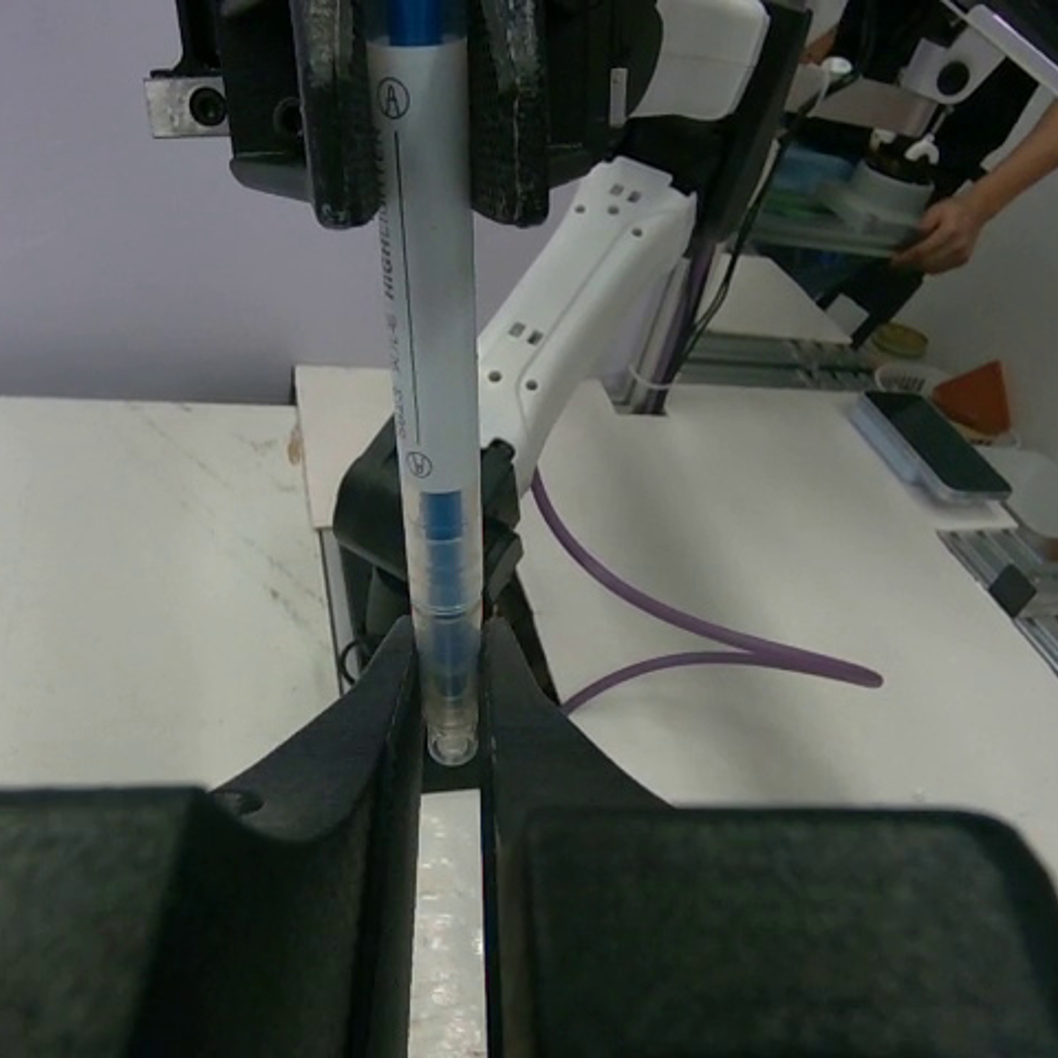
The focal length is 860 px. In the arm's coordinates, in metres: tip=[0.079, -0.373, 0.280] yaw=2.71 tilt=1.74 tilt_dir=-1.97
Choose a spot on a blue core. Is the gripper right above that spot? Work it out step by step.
Blue core: pixel (433, 397)
Going straight down, the gripper lands: below the image
Error right in the image: about -0.011 m
Error up in the image: about -0.017 m, ignoring height (the point only appears above the landing spot because of the viewpoint)
Image right, in the arm's axes = (cos(yaw), sin(yaw)) = (cos(2.71), sin(2.71)) = (-0.908, 0.418)
Image up, in the arm's axes = (-sin(yaw), cos(yaw)) = (-0.418, -0.908)
Move = error right * image right + error up * image up = -0.011 * (-0.908, 0.418) + (-0.017) * (-0.418, -0.908) = (0.017, 0.011) m
New position = tip + move = (0.079, -0.373) + (0.017, 0.011) = (0.096, -0.362) m
Distance to move = sqrt(0.017^2 + 0.011^2) = 0.02025 m
Lined up (within 0.02 m)? 0.02025 >= 0.02, so no
